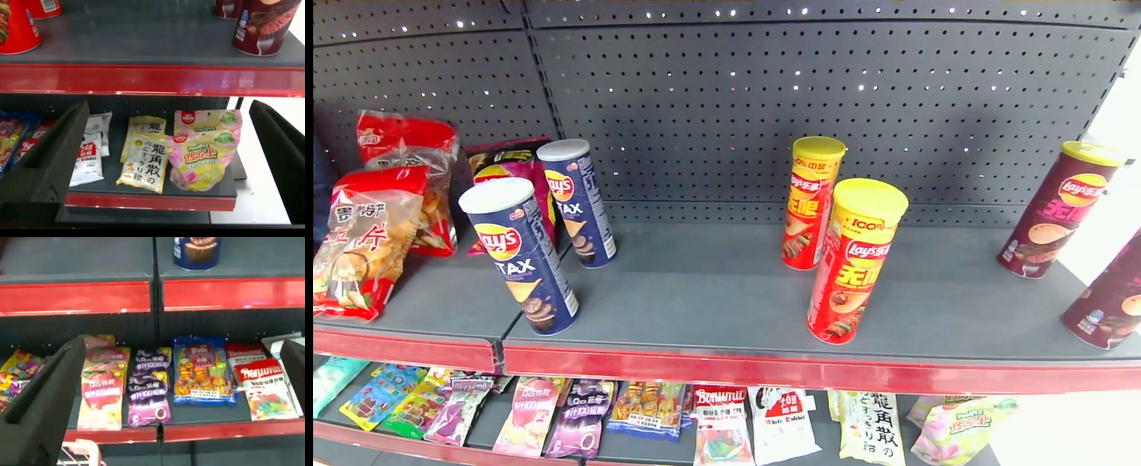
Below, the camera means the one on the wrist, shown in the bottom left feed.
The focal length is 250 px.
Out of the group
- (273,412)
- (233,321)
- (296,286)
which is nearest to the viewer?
(296,286)

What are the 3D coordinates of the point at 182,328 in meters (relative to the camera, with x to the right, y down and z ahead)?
(0.094, -0.070, 0.773)

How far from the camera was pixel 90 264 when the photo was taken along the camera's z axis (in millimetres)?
356

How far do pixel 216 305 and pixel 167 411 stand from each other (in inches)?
14.68

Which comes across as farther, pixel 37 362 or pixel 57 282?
pixel 37 362

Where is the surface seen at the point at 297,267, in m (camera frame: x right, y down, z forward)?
(0.194, -0.112, 0.325)

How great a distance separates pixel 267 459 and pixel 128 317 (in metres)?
0.729

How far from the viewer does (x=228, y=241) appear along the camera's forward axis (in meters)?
0.402

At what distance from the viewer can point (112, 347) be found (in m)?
0.782

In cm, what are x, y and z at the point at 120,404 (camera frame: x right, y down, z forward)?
(-7.9, 13.4, 64.3)

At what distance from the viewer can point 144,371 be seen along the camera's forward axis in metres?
0.719

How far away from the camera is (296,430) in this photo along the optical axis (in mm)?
626

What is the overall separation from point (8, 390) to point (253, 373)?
0.686m

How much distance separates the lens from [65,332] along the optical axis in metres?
0.794

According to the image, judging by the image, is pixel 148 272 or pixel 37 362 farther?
pixel 37 362

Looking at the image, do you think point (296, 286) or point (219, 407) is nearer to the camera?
point (296, 286)

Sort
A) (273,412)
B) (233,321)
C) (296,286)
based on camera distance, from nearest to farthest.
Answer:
1. (296,286)
2. (273,412)
3. (233,321)

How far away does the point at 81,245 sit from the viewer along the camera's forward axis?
0.407 metres

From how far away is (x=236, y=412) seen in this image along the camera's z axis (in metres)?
0.632

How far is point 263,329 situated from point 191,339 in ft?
0.778

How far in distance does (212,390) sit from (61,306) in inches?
17.64

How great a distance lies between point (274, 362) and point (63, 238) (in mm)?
598

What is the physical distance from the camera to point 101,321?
0.769 m
